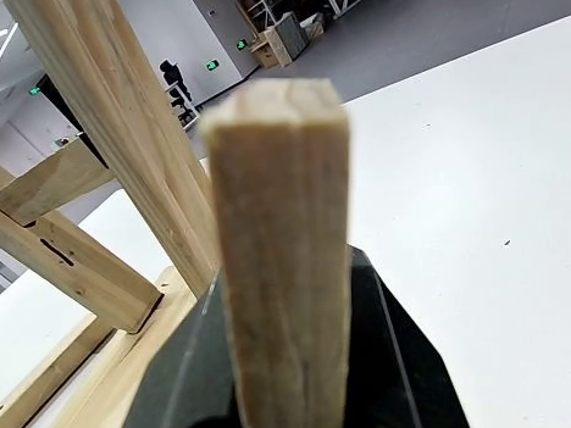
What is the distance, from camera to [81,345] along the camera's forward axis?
0.33 m

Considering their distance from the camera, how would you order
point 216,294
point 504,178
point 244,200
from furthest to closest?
point 504,178, point 216,294, point 244,200

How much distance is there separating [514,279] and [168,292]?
0.760 feet

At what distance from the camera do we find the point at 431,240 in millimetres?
204

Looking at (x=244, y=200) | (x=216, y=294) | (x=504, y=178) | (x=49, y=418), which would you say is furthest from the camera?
(x=49, y=418)

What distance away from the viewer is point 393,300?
0.247 ft

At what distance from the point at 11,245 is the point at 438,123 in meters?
0.31

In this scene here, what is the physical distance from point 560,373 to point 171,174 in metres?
0.17

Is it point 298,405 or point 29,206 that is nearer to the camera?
point 298,405

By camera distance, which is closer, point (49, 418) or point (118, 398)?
point (118, 398)

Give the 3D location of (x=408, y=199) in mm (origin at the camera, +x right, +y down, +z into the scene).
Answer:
(81, -10, 245)

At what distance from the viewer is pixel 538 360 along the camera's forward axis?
128 mm

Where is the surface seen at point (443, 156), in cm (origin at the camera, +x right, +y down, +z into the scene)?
(11.0, -4.0, 26.0)

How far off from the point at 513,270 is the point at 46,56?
0.21m

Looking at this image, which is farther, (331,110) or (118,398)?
(118,398)

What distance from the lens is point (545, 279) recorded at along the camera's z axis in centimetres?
15.0

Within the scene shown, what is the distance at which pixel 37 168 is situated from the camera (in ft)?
0.68

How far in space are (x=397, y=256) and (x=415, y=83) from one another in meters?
0.25

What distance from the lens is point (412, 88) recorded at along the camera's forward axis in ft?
1.26

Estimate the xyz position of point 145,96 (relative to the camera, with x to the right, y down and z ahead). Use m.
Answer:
(-0.061, -0.051, 0.164)

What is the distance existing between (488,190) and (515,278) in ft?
0.22

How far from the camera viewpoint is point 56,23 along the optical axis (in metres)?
0.14

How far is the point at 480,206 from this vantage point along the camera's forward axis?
203 mm
